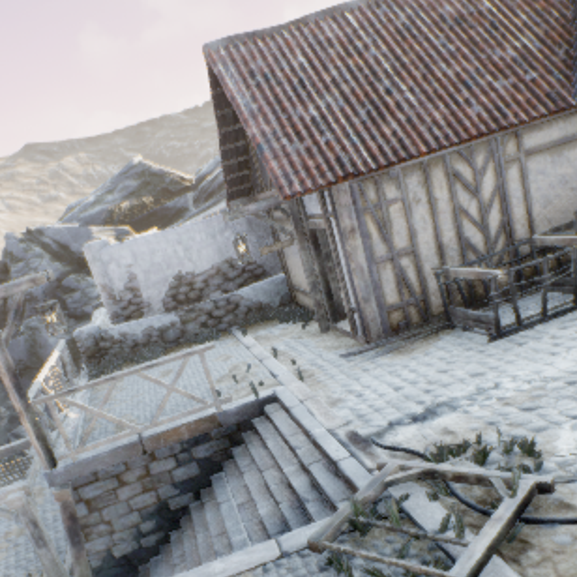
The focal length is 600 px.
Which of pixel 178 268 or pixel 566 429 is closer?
pixel 566 429

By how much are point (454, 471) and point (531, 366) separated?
3093 millimetres

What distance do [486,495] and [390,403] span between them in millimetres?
2842

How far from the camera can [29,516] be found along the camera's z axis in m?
9.54

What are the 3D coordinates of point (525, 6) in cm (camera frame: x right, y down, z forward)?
(457, -529, 1321)

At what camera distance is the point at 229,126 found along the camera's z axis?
14.2m

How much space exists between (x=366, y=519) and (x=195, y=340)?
10.8 metres

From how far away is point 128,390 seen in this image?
1299cm

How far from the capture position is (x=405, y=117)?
11323 millimetres

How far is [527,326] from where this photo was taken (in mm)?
9624

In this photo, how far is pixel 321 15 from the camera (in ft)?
43.2

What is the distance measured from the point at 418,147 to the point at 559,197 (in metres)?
2.95

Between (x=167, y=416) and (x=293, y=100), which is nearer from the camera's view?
(x=167, y=416)

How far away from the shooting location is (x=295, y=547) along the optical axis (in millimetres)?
5344

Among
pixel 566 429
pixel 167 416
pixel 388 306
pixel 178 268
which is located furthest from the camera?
pixel 178 268

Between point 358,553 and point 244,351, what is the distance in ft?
29.3

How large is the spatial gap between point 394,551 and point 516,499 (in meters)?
1.11

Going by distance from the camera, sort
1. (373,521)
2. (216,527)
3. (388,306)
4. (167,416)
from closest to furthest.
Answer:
(373,521) < (216,527) < (167,416) < (388,306)

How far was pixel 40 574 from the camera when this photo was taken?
1217cm

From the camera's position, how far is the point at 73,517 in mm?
9411

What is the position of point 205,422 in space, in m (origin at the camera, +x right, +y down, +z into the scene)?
(-1.41, 2.28, 9.76)

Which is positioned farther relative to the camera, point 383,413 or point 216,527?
point 216,527

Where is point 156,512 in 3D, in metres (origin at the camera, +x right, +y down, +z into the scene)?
(-2.30, 3.89, 9.78)
